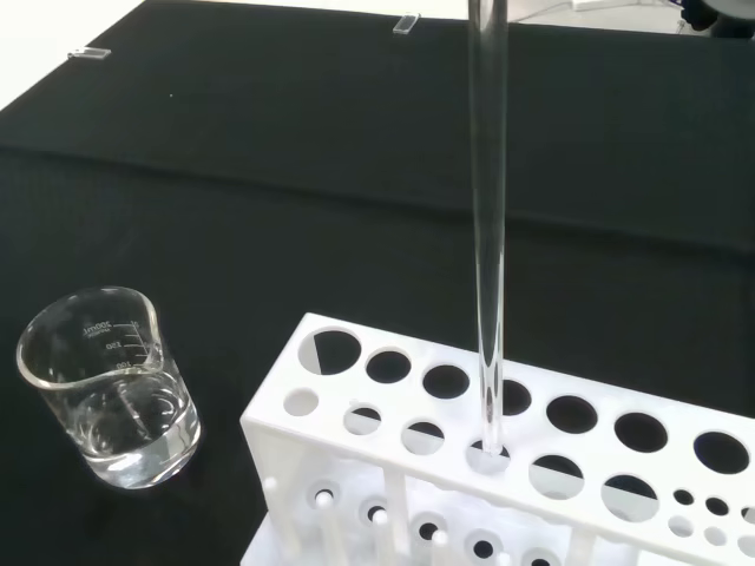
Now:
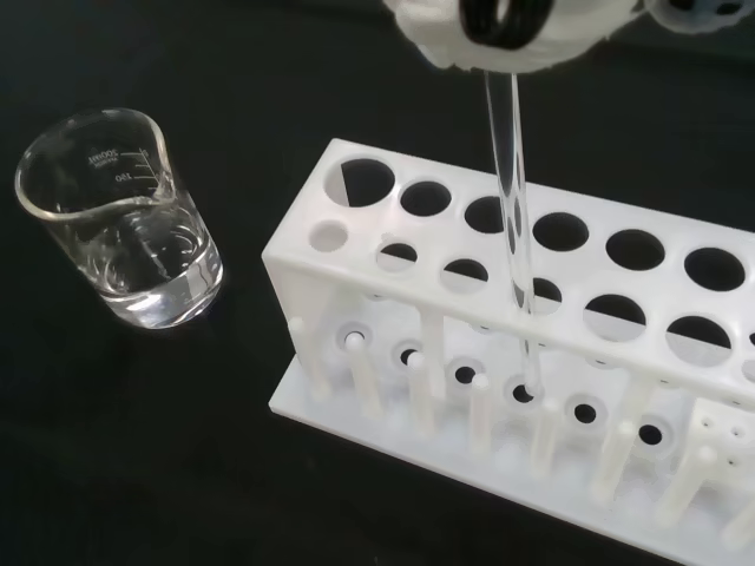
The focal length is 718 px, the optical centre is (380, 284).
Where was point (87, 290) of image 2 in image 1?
[71, 451]
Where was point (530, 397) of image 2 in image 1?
[489, 553]
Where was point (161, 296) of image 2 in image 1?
[140, 457]
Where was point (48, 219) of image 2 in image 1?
[44, 388]
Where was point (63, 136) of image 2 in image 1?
[63, 309]
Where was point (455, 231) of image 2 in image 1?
[415, 396]
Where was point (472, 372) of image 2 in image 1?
[434, 528]
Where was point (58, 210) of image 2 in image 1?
[52, 377]
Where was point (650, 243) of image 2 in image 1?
[584, 408]
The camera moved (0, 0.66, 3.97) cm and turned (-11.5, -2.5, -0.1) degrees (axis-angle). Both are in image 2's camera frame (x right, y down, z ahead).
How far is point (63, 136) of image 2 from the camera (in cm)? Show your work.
In image 1: (63, 309)
Lens distortion: small
Corrected for the turn = (63, 309) rotated by (11.5, 2.5, 0.1) degrees = (96, 164)
Parallax in x = 96 - 63 = 33 px
Pixels from centre = 96 - 380 = -284 px
Depth = (focal length * move right - pixels from centre * move ahead) / parallax = (718 * 0 - (-284) * 3.97) / 33 = (0 - (-1127.48)) / 33 = 1127.48 / 33 = 34.2 cm
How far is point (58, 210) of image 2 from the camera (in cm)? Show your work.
In image 1: (52, 377)
Lens distortion: small
Corrected for the turn = (52, 377) rotated by (11.5, 2.5, 0.1) degrees = (91, 231)
Parallax in x = 91 - 58 = 33 px
Pixels from centre = 91 - 380 = -289 px
Depth = (focal length * move right - pixels from centre * move ahead) / parallax = (718 * 0 - (-289) * 3.97) / 33 = (0 - (-1147.33)) / 33 = 1147.33 / 33 = 34.8 cm
